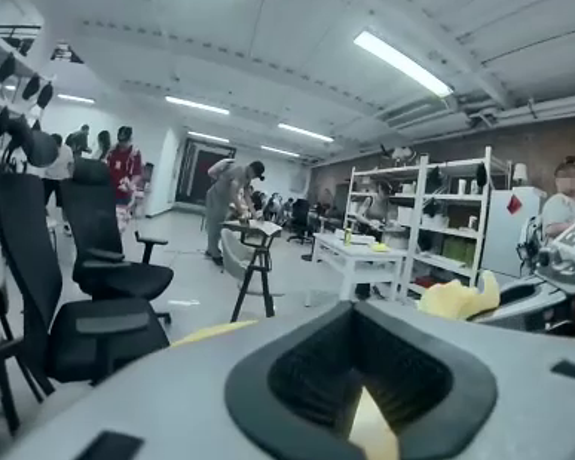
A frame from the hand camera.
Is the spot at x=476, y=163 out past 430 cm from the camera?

No

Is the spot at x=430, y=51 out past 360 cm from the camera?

No

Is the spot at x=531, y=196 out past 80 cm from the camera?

Yes

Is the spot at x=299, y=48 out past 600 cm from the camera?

No

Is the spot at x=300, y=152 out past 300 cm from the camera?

Yes

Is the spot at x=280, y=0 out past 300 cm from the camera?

No

